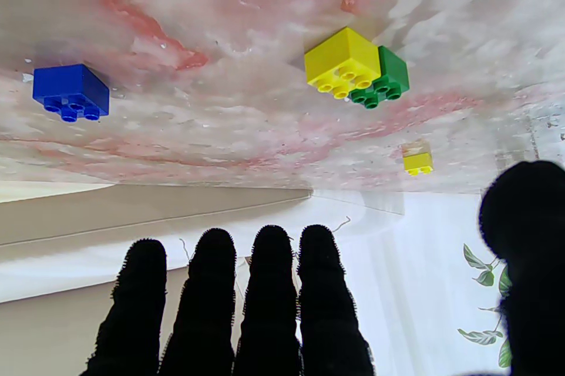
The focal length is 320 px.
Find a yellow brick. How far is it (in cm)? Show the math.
Pixel: (343, 66)
Opposite edges: (326, 40), (357, 88)
Size in pixels = √((357 − 326)² + (88 − 40)²) = 57 px
True size ≈ 3.3 cm
Distance from the camera = focal length × true size ÷ size in pixels = 320 × 3.3 ÷ 57 = 18.5 cm
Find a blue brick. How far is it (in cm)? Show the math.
Pixel: (71, 92)
Opposite edges: (68, 65), (73, 121)
Size in pixels = √((73 − 68)² + (121 − 65)²) = 56 px
True size ≈ 3.6 cm
Distance from the camera = focal length × true size ÷ size in pixels = 320 × 3.6 ÷ 56 = 20.6 cm
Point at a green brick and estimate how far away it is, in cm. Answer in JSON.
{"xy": [387, 88], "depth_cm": 20.1}
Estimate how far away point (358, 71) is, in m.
0.18
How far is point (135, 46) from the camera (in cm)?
17.9
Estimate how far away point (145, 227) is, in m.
0.50
